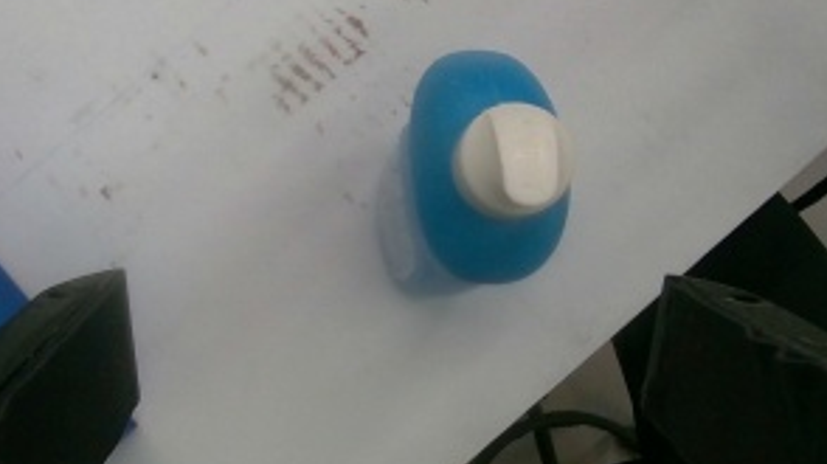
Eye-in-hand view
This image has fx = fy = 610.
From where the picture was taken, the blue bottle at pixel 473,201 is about 17.6 centimeters away.
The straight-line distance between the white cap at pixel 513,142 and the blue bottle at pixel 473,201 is 2.0 centimeters.
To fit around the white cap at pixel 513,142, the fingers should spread 3.0 centimeters.
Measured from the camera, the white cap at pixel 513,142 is 16.6 centimeters away.
